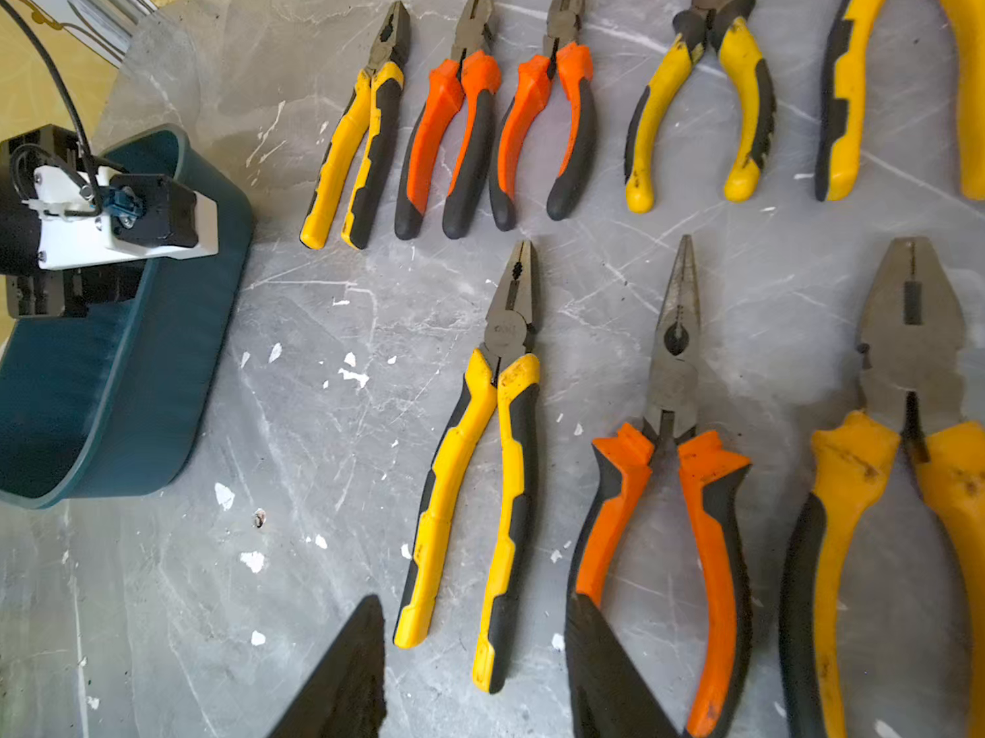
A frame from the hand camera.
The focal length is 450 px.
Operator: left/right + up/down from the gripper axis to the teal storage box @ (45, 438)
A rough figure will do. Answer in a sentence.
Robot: The sideways and vertical offset from the gripper's axis to the teal storage box @ (45, 438) is 31cm left and 10cm down.
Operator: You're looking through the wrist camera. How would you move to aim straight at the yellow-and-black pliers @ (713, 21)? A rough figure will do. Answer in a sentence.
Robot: Depth aside, aligning with the yellow-and-black pliers @ (713, 21) needs a move of 11cm right and 13cm up.
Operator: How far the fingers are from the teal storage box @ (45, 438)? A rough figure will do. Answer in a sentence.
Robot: The separation between the fingertips and the teal storage box measures 39cm.
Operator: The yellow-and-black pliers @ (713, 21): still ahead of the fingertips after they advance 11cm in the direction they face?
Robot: yes
